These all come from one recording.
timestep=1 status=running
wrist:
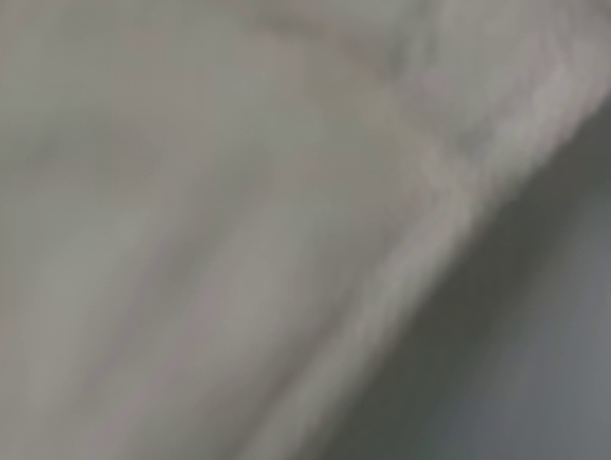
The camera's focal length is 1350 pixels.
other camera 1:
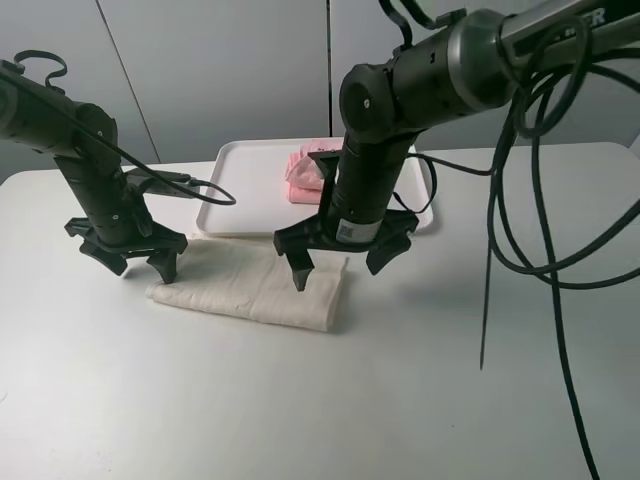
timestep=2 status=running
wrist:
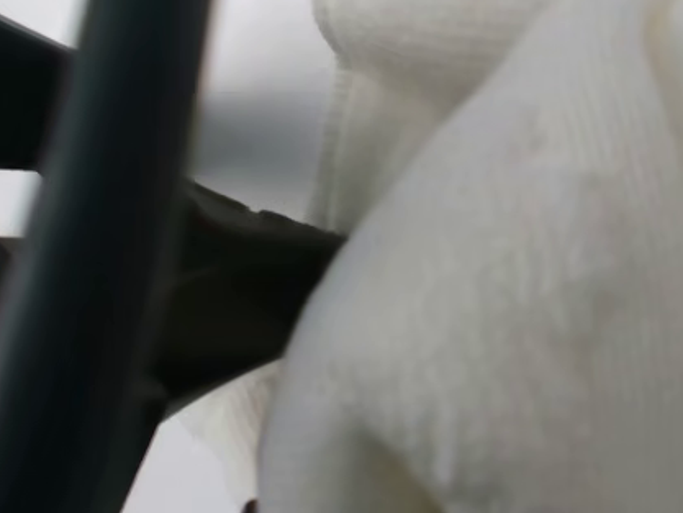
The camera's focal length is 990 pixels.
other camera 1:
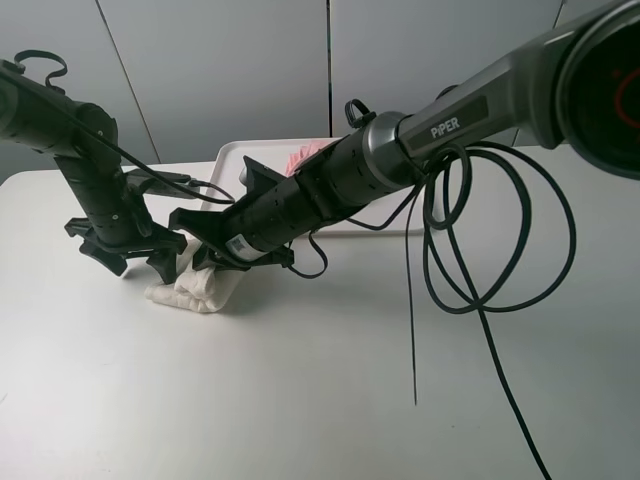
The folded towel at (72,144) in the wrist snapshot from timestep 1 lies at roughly 16.7 cm from the camera.
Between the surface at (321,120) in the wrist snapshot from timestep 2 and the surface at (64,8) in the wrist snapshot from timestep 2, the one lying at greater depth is the surface at (64,8) in the wrist snapshot from timestep 2.
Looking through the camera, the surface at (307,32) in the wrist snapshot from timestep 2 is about 20.0 cm away.
